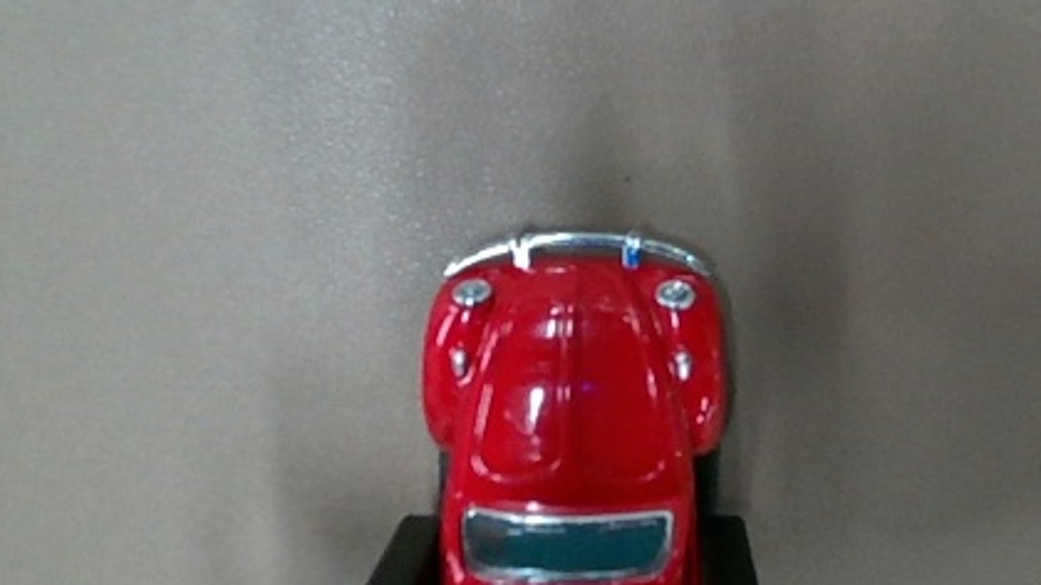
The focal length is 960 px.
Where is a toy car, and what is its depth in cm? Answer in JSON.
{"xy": [576, 365], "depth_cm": 13.7}
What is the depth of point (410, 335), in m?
0.158
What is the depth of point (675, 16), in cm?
15.4
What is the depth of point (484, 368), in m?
0.138
